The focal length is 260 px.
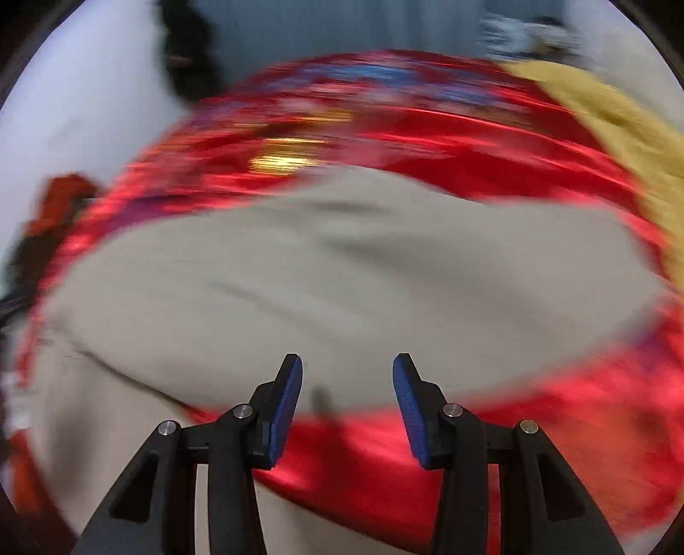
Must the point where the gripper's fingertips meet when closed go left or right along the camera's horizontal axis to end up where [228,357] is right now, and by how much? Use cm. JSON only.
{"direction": "left", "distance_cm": 8.3}

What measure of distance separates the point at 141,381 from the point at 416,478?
21.2 cm

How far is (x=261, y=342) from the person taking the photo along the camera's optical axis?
166 mm

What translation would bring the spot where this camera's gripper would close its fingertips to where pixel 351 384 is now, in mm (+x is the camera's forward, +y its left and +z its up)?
(14, -1, -17)

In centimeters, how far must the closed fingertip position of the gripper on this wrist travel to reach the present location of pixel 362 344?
2.7

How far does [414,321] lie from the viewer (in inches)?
6.08

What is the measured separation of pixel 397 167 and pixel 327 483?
271 millimetres

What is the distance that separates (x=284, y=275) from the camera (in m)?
0.193

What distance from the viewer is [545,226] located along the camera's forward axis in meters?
0.174

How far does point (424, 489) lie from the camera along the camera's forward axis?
10.4cm

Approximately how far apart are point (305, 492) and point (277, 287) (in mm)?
141

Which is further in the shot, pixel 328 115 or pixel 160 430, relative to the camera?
pixel 328 115

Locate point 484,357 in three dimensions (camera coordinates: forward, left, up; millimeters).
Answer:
(133, -80, -38)

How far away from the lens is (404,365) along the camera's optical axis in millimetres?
105

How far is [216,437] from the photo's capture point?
6.2 centimetres

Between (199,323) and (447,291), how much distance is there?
0.184m

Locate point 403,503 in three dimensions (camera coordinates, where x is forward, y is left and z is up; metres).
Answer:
(0.102, -0.030, -0.113)

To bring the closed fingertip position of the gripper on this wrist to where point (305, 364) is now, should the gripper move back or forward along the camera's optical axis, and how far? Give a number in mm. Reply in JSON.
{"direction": "forward", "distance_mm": 24}

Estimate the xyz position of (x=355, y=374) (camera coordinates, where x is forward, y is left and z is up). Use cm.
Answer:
(14.6, -0.5, -4.8)

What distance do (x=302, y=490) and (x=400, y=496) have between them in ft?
0.179

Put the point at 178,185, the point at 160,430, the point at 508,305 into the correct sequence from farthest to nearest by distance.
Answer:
the point at 178,185, the point at 508,305, the point at 160,430

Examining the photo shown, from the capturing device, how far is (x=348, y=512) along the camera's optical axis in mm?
103

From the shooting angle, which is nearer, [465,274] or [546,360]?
[546,360]

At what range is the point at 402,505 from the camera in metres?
0.102

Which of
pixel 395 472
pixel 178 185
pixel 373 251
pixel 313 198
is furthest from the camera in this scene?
pixel 178 185

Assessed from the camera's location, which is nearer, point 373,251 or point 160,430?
point 160,430

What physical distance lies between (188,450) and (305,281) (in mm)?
140
